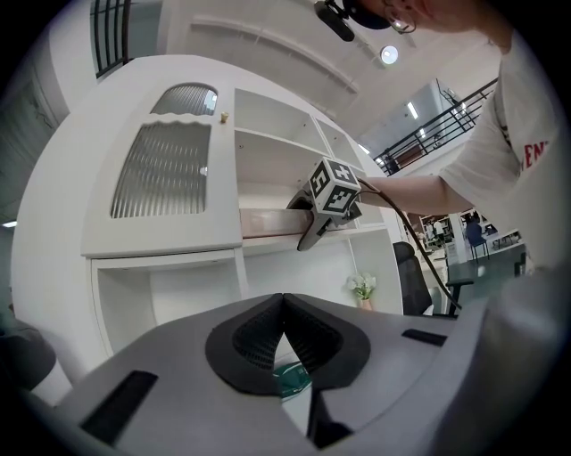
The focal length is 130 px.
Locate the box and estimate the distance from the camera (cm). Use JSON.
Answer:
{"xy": [267, 223], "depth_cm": 26.1}

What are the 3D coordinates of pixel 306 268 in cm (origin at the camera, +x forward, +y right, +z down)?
(55.1, 8.8, 17.2)

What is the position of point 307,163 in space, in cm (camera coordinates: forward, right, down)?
(49.6, 8.6, -25.5)

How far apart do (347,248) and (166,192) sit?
2.644 ft

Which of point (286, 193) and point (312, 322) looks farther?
point (286, 193)

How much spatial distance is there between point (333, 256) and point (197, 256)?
609 mm

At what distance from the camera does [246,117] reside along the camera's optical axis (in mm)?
496

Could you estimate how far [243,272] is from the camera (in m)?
0.22

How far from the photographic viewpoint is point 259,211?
0.851 feet

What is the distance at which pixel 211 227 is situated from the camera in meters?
0.20

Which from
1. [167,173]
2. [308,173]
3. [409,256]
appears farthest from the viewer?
[409,256]

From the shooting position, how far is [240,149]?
364 mm

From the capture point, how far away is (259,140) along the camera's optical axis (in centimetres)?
34.8

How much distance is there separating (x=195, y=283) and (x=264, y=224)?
0.30 meters

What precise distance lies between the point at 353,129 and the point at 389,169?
209.2 cm

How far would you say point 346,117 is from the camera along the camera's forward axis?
3.81 meters

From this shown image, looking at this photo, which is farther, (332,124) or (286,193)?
(332,124)

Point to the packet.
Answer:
[290, 378]

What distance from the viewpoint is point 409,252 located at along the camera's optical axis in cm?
85.2
